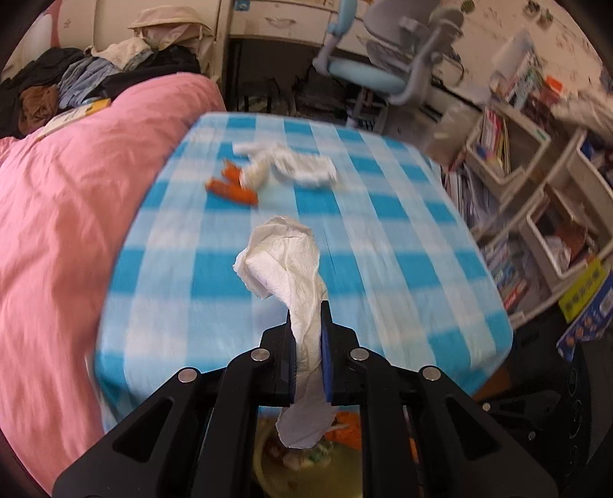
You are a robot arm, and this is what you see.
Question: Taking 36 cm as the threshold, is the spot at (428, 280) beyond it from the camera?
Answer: Nope

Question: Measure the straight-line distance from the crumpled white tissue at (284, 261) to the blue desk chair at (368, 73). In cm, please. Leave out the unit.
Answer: 79.0

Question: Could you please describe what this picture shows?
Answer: A black gripper holds a crumpled white tissue above an open bin, in front of a table with a blue-and-white checked covering, in a cluttered room with a pink-covered surface, a desk chair and storage shelves.

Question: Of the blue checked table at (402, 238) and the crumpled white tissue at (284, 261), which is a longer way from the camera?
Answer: blue checked table

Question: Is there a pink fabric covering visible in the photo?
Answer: Yes, a pink fabric covering is visible.

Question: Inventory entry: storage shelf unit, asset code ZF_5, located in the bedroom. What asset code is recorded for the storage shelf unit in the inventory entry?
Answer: The asset code is ZF_5.

